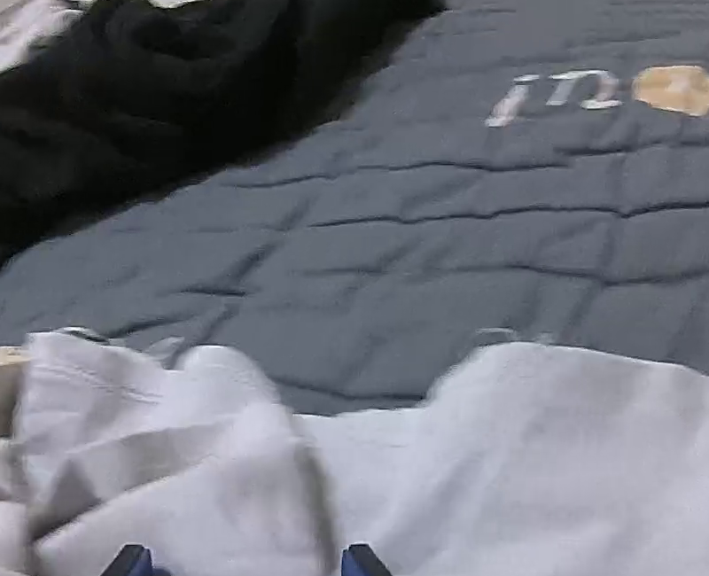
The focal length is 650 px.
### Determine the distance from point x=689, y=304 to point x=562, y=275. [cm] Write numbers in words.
Five centimetres

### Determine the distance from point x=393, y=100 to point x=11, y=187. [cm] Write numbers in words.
Twenty-eight centimetres

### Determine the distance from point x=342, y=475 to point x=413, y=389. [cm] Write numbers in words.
Eight centimetres

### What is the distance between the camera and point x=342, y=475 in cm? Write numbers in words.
Sixteen centimetres

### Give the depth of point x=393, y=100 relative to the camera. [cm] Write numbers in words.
Forty-five centimetres

